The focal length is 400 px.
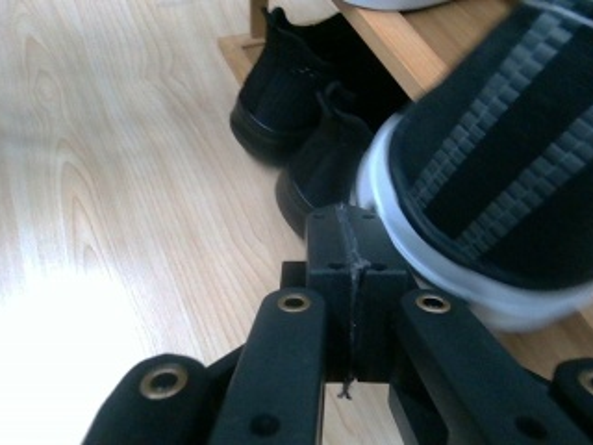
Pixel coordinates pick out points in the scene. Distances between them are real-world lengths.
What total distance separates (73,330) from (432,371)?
29.8cm

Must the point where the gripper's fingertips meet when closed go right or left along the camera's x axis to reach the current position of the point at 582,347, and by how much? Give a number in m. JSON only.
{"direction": "right", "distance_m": 0.218}

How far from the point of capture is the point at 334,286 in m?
0.082

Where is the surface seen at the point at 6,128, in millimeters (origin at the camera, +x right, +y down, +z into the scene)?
(-266, -86, 369)

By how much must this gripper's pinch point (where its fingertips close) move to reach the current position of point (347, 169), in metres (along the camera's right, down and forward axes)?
(0.025, -0.042, 0.160)

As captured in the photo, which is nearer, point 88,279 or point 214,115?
point 88,279

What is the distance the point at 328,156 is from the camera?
0.275 metres

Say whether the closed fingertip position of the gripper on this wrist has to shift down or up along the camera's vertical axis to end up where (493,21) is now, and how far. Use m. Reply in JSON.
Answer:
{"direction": "up", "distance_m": 0.110}

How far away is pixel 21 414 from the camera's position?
0.261 meters

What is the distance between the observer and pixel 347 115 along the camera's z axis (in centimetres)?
23.7

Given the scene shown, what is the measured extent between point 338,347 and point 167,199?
0.974 ft

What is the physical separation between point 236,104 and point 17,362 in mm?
253

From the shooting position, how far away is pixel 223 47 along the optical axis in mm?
440

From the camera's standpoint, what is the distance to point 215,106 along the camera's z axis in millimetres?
408

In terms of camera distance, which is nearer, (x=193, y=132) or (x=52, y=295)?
(x=52, y=295)

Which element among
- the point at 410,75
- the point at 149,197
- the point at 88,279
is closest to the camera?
the point at 410,75

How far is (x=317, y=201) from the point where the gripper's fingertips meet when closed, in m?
0.189

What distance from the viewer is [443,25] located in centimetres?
19.8

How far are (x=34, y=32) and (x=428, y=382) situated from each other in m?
0.533

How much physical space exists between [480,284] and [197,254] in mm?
244

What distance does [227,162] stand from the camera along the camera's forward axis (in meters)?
0.376

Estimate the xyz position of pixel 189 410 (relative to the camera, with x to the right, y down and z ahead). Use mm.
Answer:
(-14, 25, 53)

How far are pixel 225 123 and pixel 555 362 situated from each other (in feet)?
1.156

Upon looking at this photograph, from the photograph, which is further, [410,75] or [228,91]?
[228,91]

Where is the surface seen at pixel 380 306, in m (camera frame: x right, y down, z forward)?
(0.017, 0.017, 0.080)

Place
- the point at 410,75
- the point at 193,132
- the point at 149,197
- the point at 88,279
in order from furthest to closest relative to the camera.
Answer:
1. the point at 193,132
2. the point at 149,197
3. the point at 88,279
4. the point at 410,75

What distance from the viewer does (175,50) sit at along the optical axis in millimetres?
443
